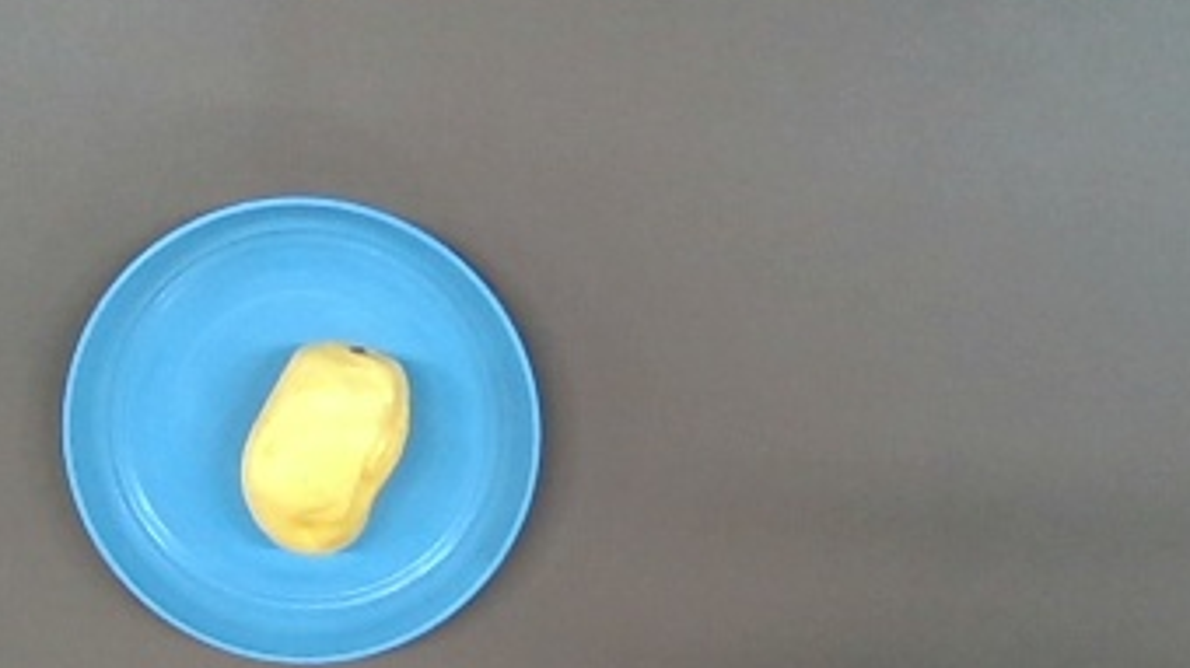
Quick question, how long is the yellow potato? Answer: 86 millimetres.
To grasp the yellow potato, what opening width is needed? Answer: 58 millimetres.
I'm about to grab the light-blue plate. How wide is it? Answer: 200 millimetres.
